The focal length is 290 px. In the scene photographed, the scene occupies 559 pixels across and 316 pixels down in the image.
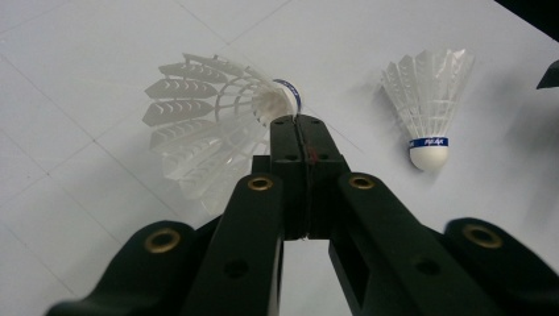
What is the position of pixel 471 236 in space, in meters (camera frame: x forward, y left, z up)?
(0.062, -0.042, -0.017)

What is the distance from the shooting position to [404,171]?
214 mm

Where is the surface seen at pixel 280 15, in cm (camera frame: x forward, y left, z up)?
(25.2, 0.0, 12.7)

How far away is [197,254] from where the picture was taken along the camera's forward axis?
2.48 inches

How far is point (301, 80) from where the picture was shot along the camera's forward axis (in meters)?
0.228

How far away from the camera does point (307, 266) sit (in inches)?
6.82

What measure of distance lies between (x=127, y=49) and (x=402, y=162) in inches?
8.67

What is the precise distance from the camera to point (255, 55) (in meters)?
0.228

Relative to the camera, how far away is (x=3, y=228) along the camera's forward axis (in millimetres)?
149

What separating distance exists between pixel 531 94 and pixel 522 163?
86mm

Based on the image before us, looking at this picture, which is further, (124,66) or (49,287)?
(124,66)

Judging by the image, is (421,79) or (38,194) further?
(421,79)

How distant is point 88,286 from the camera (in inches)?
5.79

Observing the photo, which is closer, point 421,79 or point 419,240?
point 419,240

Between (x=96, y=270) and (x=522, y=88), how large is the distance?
379 millimetres

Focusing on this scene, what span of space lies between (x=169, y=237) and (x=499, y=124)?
0.295 m

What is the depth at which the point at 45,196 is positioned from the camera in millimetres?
159
